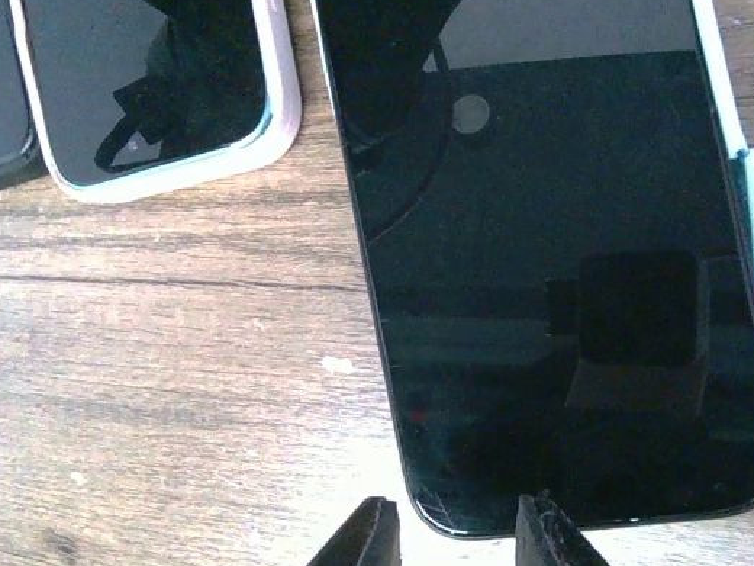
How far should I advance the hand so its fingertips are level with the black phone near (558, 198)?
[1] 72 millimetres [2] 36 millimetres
[2]
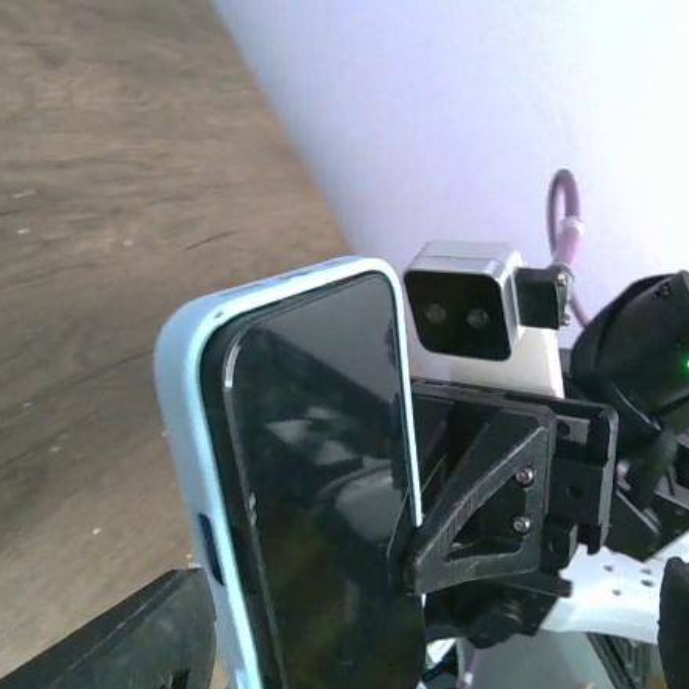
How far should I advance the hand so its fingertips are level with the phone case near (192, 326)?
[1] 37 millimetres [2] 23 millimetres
[1]
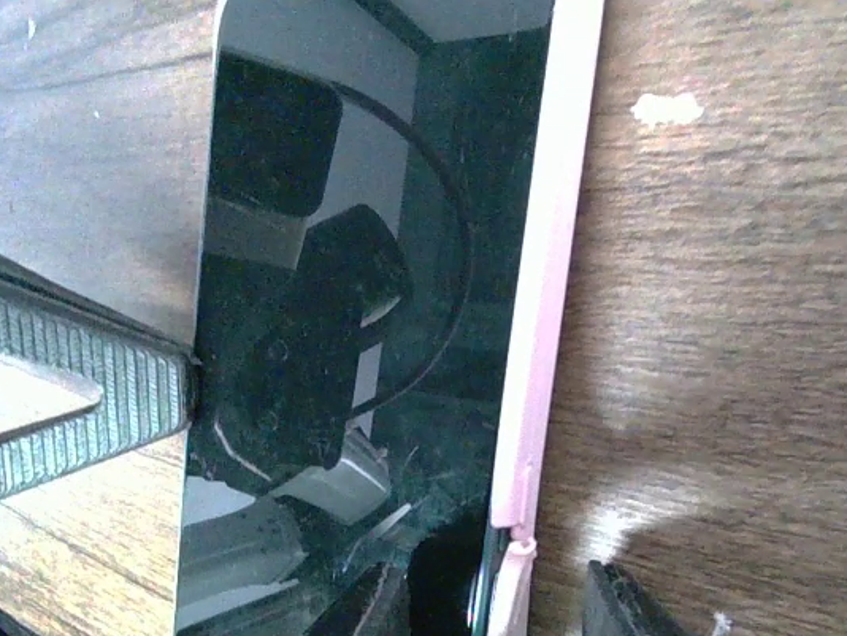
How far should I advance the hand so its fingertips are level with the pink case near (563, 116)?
18 millimetres.
